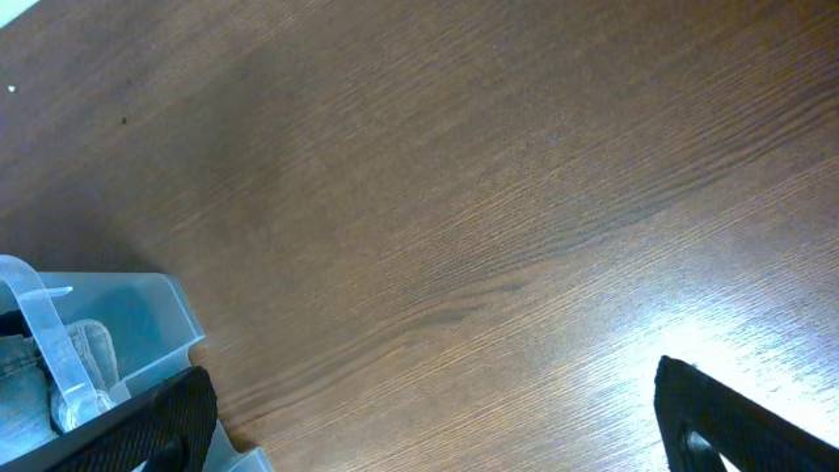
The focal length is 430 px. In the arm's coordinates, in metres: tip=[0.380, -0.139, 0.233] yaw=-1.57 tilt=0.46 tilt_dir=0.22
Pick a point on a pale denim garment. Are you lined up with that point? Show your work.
Pale denim garment: pixel (24, 430)
Going straight down, the gripper lands at: (450, 284)
Gap right in the image ≈ -0.242 m
Gap up in the image ≈ -0.077 m
Image right, in the arm's axes = (cos(yaw), sin(yaw)) = (cos(-1.57), sin(-1.57)) = (0.001, -1.000)
Image up, in the arm's axes = (-sin(yaw), cos(yaw)) = (1.000, 0.001)
Move = gap right × image right + gap up × image up = -0.242 × (0.001, -1.000) + (-0.077) × (1.000, 0.001) = (-0.077, 0.242) m
Target = tip + move = (0.380, -0.139) + (-0.077, 0.242) = (0.303, 0.103) m
Distance to move = √((-0.077)² + 0.242²) = 0.254 m
Lined up (within 0.02 m)? 0.254 ≥ 0.02, so no
